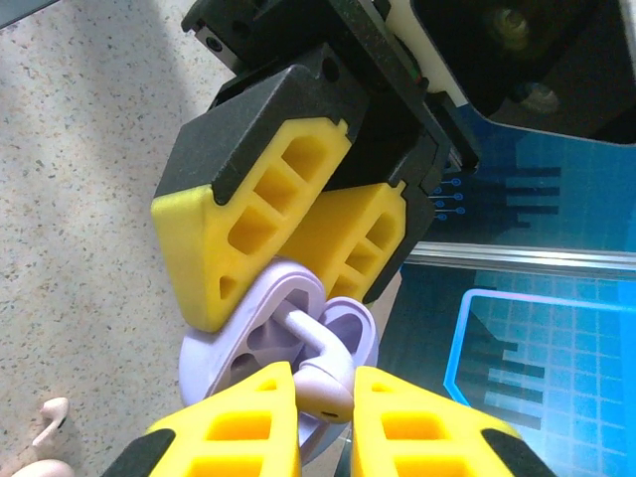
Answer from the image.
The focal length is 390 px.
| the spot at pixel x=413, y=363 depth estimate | 74.7 centimetres |
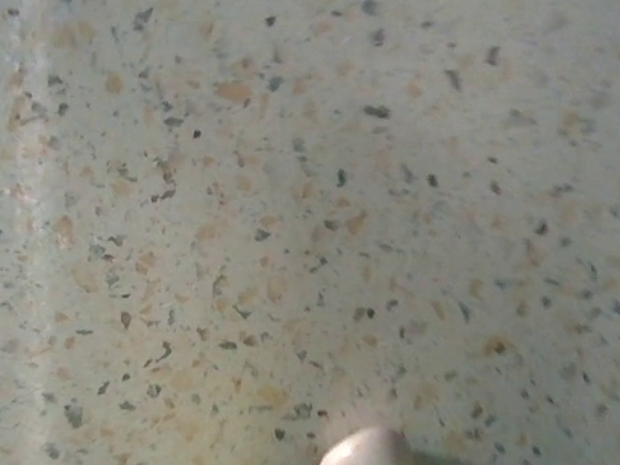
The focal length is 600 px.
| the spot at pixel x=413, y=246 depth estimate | 10.4 centimetres |
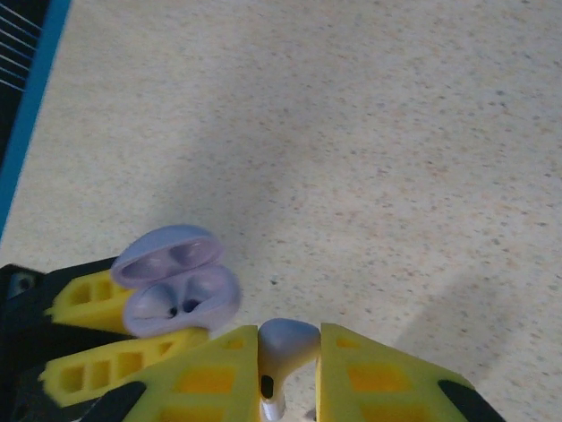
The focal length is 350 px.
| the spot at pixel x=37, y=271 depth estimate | 18.8 centimetres |
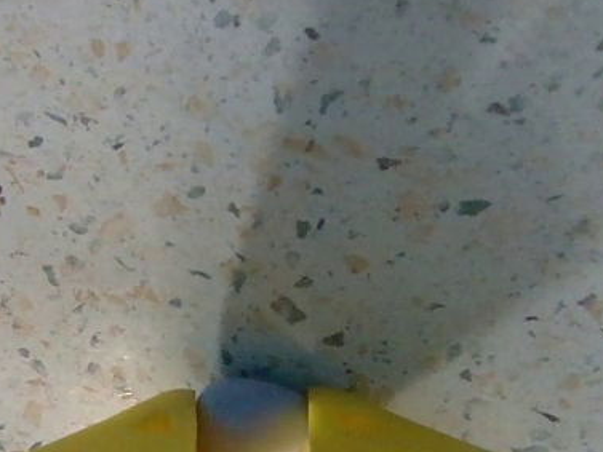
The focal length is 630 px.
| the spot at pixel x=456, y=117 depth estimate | 7.5 centimetres |
